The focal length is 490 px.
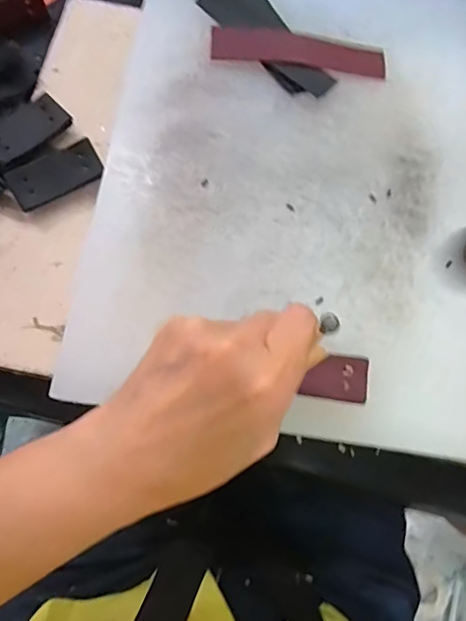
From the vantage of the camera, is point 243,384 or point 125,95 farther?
point 125,95

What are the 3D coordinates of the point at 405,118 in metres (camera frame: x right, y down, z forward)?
(0.123, -0.137, 0.351)

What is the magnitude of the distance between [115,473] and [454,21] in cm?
40.5

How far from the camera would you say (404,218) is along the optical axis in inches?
13.06

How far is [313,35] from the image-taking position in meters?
0.367

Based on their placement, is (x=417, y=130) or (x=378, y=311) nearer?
(x=378, y=311)

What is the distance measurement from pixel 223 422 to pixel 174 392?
2.5 cm

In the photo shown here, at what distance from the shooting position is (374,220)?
0.330 m

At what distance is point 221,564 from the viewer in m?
0.378

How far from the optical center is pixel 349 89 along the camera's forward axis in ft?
1.152

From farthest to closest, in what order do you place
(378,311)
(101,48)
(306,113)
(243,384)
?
(101,48) > (306,113) > (378,311) > (243,384)

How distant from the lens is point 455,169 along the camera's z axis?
13.58 inches

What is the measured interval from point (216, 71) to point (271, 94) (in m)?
0.044

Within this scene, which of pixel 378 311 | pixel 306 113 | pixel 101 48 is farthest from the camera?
pixel 101 48

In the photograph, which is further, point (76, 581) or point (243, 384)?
point (76, 581)

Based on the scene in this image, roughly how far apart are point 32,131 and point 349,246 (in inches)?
9.08

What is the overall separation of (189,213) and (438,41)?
236 millimetres

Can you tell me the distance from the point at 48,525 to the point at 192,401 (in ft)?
0.257

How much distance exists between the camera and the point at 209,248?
323 millimetres

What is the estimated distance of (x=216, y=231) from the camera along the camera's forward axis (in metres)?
0.326

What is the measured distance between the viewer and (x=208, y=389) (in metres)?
0.207

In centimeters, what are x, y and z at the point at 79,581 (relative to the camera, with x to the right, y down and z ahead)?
(-11.3, 20.1, 36.4)

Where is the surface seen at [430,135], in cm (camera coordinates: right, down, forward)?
(14.1, -12.5, 35.1)
